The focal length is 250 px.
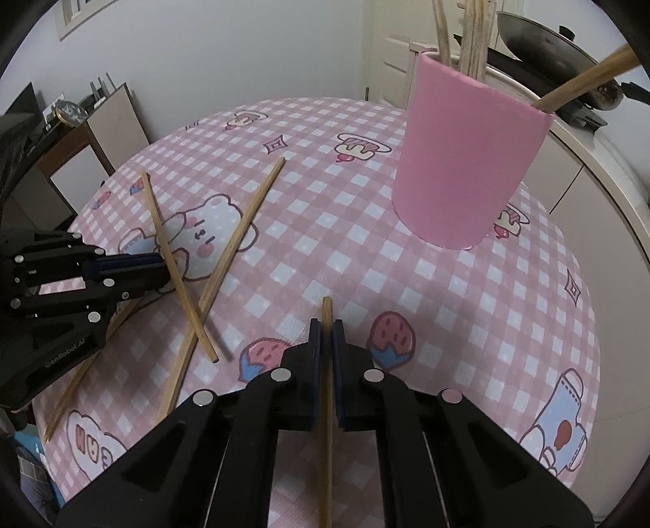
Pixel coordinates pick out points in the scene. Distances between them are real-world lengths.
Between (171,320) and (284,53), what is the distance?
152.1 centimetres

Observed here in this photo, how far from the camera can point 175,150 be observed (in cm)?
23.2

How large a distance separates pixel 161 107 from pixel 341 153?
1.454m

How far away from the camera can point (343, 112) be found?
25.5 cm

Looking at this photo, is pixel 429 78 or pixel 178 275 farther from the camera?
pixel 178 275

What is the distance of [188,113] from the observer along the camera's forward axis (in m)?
1.110

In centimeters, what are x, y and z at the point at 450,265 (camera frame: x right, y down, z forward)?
(8.1, 0.1, 14.7)

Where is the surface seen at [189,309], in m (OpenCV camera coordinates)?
(-0.078, 0.026, 0.129)

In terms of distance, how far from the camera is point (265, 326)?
0.131 m

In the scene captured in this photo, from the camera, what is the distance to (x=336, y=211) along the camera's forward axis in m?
0.171

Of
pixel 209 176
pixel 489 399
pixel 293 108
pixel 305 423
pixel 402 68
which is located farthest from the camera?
pixel 402 68

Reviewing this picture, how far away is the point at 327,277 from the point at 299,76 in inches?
60.87

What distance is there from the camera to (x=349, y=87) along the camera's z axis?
4.440 ft

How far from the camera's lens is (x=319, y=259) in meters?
0.151

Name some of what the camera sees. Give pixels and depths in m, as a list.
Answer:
- pink cup [467,171]: 0.103 m

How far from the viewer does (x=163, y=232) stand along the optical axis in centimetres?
16.7

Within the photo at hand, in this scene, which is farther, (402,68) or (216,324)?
(402,68)

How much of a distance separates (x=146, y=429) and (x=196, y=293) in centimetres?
9.4
